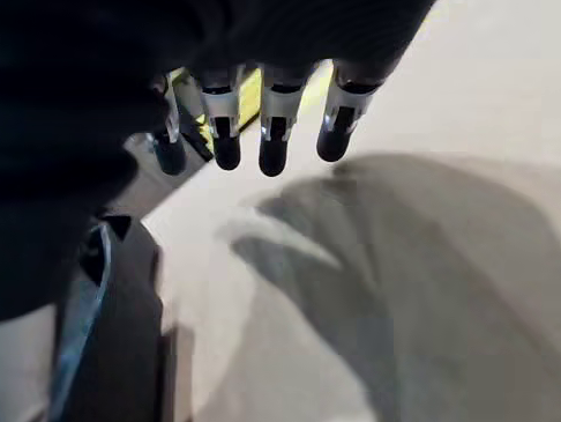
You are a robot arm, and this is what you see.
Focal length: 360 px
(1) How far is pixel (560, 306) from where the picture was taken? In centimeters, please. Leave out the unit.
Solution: 7.8
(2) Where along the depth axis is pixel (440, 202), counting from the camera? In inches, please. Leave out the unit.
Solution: 4.5
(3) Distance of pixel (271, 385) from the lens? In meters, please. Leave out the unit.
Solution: 0.106
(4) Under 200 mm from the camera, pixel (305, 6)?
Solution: Yep.
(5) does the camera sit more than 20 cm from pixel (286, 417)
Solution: Nope.
